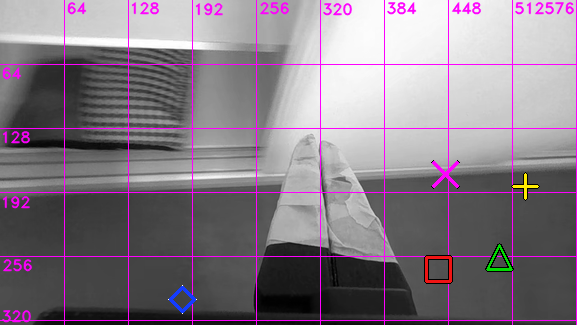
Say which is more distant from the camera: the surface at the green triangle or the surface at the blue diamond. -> surface at the green triangle
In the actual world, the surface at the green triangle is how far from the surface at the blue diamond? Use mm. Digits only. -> 1098
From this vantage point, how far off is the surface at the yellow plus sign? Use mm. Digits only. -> 1168
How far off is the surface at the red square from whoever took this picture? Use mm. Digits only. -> 1006
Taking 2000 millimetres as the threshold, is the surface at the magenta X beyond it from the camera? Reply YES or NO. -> NO
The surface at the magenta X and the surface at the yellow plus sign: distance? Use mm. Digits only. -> 364
